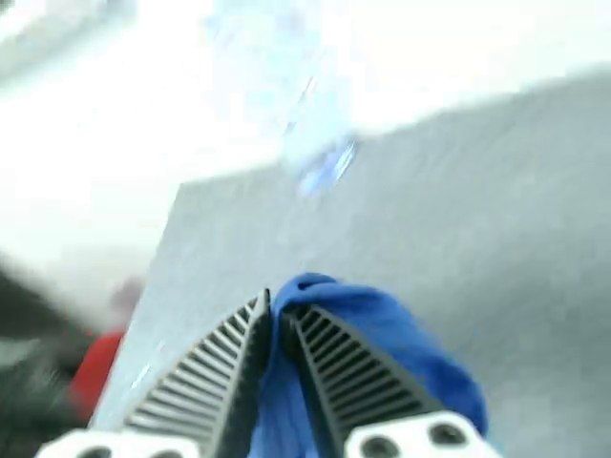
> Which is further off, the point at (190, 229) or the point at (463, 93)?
point at (190, 229)
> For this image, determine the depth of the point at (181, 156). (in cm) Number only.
60.0
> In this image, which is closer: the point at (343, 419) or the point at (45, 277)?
point at (343, 419)
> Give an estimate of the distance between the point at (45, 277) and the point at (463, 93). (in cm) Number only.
97.7
